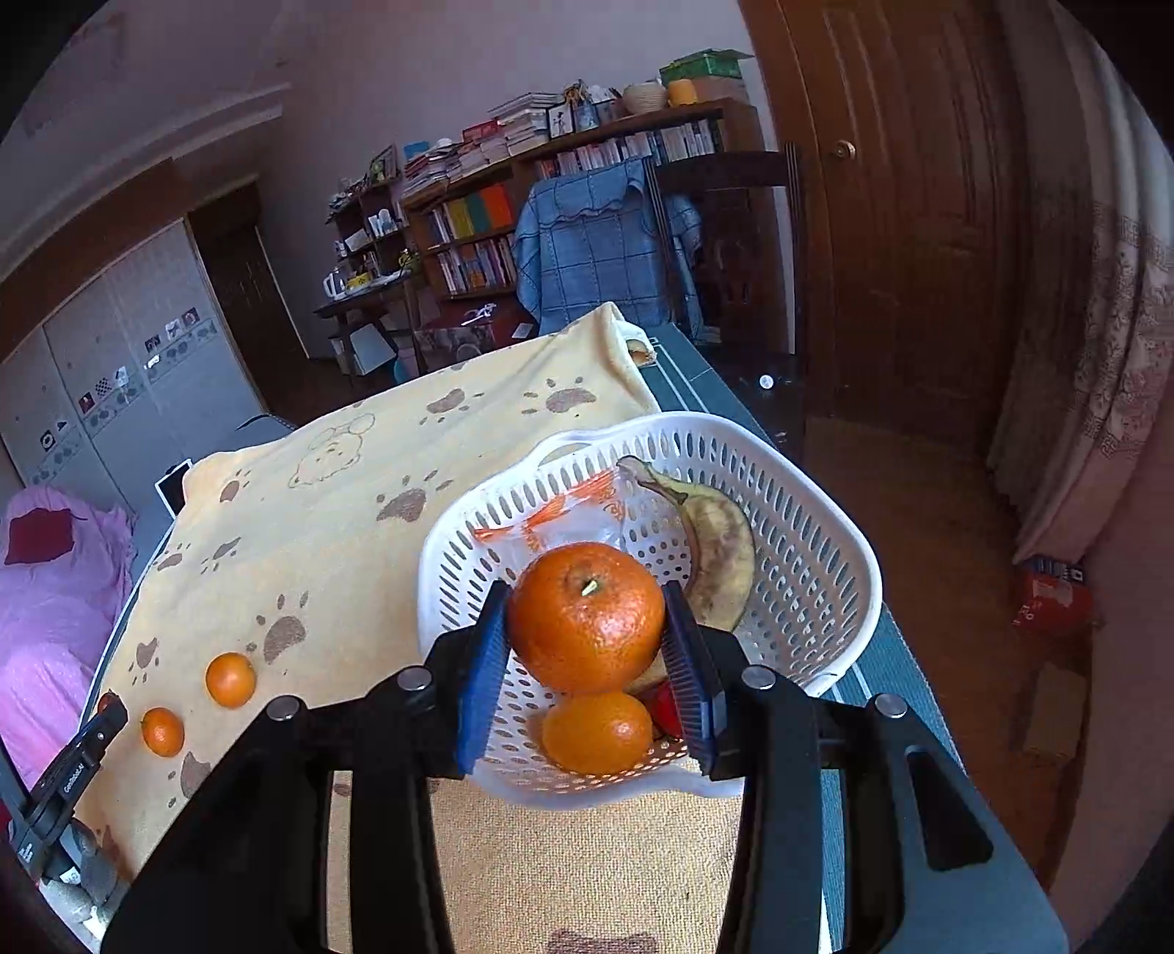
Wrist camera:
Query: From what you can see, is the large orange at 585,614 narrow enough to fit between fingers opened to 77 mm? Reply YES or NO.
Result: YES
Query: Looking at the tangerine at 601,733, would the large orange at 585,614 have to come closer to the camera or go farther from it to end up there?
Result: farther
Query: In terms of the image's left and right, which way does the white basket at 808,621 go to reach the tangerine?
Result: left
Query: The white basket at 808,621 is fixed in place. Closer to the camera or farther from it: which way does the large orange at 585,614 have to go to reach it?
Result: farther
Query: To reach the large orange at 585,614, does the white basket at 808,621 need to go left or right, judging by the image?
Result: left
